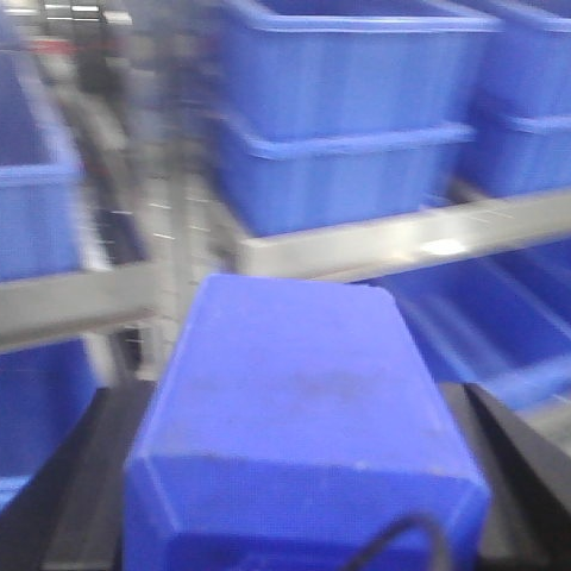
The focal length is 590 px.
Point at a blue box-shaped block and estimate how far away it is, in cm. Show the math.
Position in the image: (299, 428)
Edges: (143, 423), (453, 423)
Apparent size = 453 − 143 = 310 px
Physical size ≈ 4.2 cm
Depth = focal length × physical size ÷ apparent size = 590 × 4.2 ÷ 310 = 8.0 cm
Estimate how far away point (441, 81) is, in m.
0.85
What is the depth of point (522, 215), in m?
1.07
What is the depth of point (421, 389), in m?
0.09
